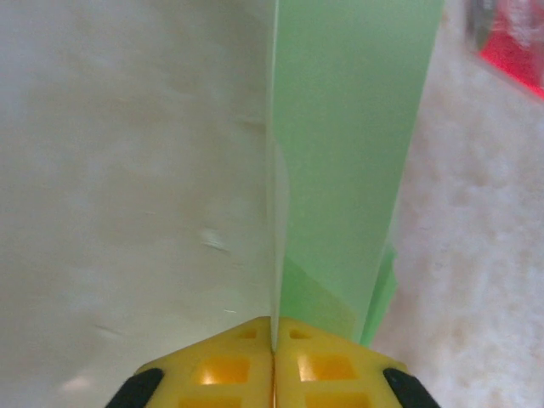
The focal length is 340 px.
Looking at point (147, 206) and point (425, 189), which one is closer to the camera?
point (147, 206)

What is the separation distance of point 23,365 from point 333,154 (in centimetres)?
12.0

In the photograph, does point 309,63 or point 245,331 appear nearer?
point 245,331

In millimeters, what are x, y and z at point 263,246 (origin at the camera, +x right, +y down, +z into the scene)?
(-3, 15, 133)

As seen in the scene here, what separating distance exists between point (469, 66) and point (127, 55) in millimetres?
220

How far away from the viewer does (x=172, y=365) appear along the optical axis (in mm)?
65

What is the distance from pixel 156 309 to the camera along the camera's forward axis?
110mm

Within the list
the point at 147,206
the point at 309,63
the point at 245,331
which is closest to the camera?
the point at 245,331

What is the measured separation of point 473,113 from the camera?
0.757 feet

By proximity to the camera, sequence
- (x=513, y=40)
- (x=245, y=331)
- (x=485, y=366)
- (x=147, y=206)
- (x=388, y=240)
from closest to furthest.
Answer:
(x=245, y=331) → (x=147, y=206) → (x=388, y=240) → (x=513, y=40) → (x=485, y=366)

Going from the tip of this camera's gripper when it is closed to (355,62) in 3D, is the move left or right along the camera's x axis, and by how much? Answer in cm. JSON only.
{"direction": "right", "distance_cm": 3.2}

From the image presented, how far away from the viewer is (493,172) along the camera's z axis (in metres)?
0.258

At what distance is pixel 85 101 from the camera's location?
0.305 feet

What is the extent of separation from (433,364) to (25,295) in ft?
0.774

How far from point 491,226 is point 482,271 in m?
0.037

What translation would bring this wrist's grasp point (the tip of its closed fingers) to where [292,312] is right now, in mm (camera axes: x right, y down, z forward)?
(8, 7, 41)

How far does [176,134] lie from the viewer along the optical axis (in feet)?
0.358

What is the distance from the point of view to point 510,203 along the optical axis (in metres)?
0.284

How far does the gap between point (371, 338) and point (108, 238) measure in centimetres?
14.5

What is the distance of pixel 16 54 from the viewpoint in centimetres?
8.3

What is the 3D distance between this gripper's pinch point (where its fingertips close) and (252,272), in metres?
0.040

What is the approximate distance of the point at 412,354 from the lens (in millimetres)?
207

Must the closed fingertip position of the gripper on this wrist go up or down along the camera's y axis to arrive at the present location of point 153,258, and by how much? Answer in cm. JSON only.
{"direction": "up", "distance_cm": 1.9}

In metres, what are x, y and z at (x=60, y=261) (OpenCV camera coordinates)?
(-0.059, 0.015, 0.092)

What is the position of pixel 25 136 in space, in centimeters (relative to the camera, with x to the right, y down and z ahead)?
(-6.4, -1.8, 8.6)

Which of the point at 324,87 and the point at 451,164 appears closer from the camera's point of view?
the point at 324,87
